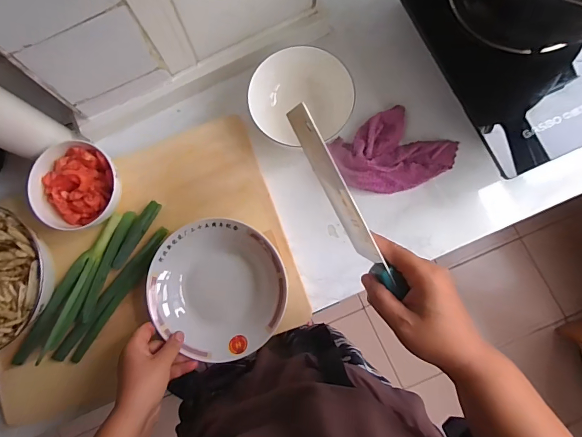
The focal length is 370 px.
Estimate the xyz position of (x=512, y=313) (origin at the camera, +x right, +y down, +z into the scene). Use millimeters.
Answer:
(897, 390, 1609)

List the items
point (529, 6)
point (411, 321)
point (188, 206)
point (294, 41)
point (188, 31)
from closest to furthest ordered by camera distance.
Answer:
1. point (411, 321)
2. point (529, 6)
3. point (188, 31)
4. point (188, 206)
5. point (294, 41)

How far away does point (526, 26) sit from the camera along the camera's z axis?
477 millimetres

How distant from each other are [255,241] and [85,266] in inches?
10.36

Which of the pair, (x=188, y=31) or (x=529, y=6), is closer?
(x=529, y=6)

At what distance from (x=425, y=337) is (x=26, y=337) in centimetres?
56.2

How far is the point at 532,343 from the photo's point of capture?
1606 millimetres

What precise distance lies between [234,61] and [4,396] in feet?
2.133

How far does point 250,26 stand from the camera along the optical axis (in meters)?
0.565

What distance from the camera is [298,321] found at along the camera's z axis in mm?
539

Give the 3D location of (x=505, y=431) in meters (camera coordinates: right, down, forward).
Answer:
(0.179, 0.179, 0.330)

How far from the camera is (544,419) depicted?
1.071ft

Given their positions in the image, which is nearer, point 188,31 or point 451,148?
point 188,31

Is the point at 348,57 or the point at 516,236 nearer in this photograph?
the point at 348,57

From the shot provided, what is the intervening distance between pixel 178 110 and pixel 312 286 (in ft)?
1.213

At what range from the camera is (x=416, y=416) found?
0.476 metres

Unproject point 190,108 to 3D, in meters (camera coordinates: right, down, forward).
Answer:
(-0.174, -0.188, 0.621)

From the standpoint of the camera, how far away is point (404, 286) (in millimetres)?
366

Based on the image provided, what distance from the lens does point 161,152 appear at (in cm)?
57.5

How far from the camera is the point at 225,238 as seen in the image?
0.528m

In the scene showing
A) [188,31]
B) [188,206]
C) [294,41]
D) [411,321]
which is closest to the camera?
[411,321]

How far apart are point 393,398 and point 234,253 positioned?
0.919 ft

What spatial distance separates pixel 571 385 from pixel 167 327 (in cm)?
170.5
